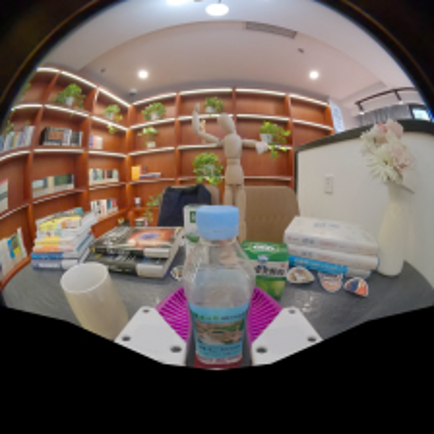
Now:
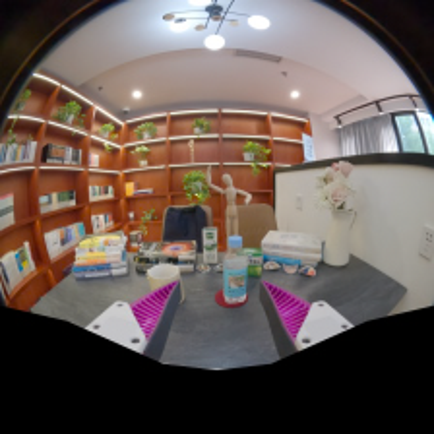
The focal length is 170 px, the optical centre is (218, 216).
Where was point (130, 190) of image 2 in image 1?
[136, 174]
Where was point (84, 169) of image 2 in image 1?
[83, 151]
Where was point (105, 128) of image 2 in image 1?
[109, 110]
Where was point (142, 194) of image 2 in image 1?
[148, 178]
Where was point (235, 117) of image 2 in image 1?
[250, 97]
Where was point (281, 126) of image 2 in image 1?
[301, 109]
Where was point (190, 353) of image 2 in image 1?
out of view
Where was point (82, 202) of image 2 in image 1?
[81, 186]
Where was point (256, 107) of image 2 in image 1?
[273, 87]
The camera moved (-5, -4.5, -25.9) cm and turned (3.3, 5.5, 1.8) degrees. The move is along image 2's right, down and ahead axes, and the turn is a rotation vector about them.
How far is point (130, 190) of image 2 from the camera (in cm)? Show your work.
Match in image 1: (136, 174)
Lens distortion: too large to triangulate
Depth ≈ 243.7 cm
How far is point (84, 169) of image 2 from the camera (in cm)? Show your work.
Match in image 1: (83, 151)
Lens distortion: too large to triangulate
Depth ≈ 142.8 cm
